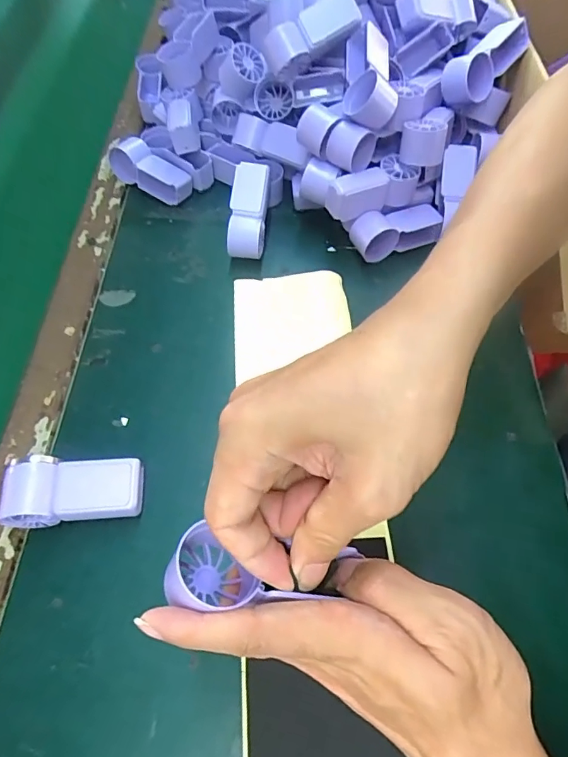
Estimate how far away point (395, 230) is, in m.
0.44
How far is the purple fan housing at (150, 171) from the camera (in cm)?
50.1
